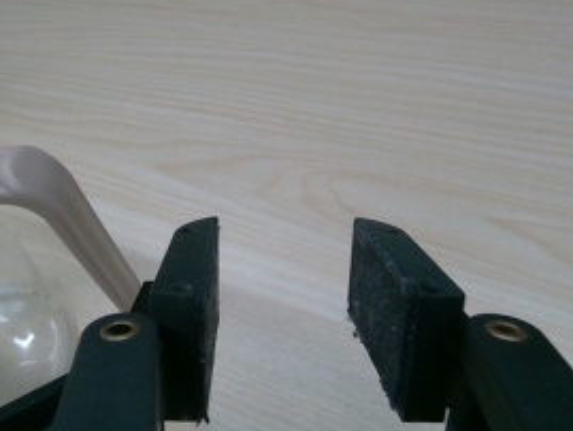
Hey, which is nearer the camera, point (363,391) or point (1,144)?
point (363,391)
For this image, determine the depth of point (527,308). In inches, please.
6.8
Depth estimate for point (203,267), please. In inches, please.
3.2
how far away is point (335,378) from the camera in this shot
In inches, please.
6.2
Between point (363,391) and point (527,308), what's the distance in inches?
2.7
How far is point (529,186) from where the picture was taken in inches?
8.4
